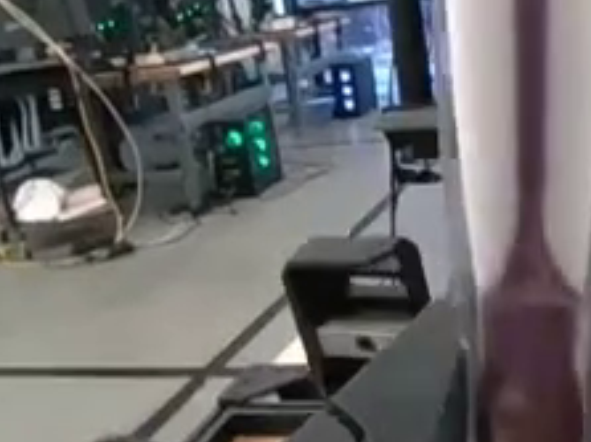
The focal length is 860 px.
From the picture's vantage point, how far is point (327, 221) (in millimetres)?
4176

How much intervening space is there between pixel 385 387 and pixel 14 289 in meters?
4.116

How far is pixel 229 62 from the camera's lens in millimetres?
4994

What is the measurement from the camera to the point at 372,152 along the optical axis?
539.7 cm

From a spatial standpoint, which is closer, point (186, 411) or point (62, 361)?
point (186, 411)

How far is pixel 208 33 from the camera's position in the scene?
528.4 cm

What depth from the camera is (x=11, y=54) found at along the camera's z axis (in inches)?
179.36

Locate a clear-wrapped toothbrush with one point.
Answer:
(520, 91)

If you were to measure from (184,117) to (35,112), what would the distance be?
0.843 m

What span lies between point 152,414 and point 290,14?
11.499 ft

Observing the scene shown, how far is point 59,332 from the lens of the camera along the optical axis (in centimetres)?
339.7

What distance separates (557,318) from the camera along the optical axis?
88 mm

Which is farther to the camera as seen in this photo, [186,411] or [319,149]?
[319,149]

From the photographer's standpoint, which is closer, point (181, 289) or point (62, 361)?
point (62, 361)

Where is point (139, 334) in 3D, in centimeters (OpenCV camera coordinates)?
(-53.7, 40.2, 322.4)

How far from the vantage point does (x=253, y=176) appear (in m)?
4.956

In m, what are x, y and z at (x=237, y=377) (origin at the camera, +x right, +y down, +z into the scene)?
(-0.167, 0.487, 2.788)

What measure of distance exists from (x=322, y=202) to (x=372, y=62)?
61.61 inches
